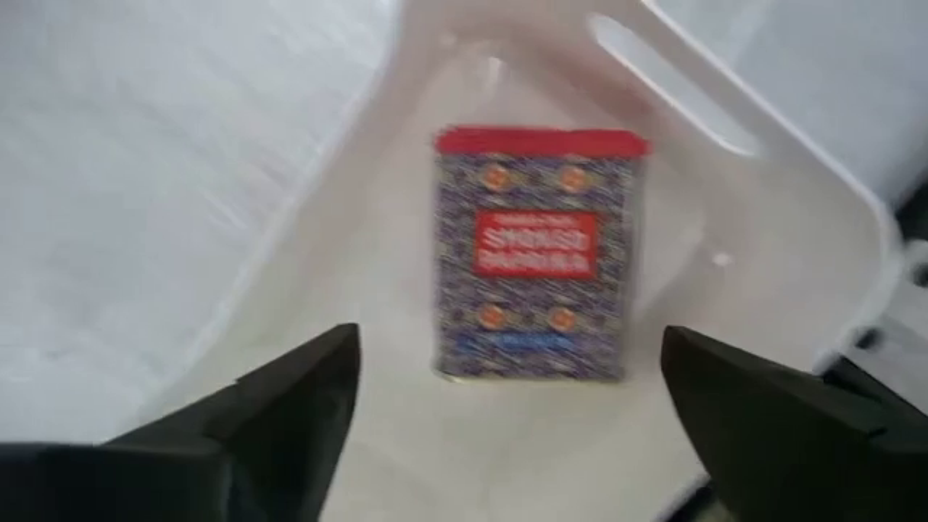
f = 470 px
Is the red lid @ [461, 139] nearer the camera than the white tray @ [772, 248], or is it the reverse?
The red lid.

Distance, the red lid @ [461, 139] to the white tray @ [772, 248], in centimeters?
13.7 centimeters.

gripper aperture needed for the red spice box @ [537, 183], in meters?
0.060 meters.

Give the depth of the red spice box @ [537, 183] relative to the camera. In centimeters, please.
13.9 centimeters.

